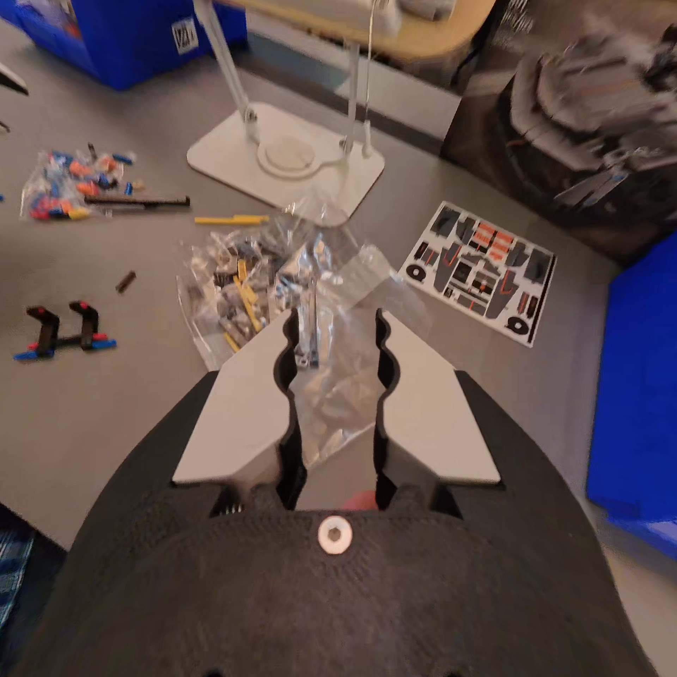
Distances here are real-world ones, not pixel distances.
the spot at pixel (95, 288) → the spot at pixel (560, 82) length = 51.3 cm
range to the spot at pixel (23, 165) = 32.7 cm
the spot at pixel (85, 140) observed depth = 35.5 cm
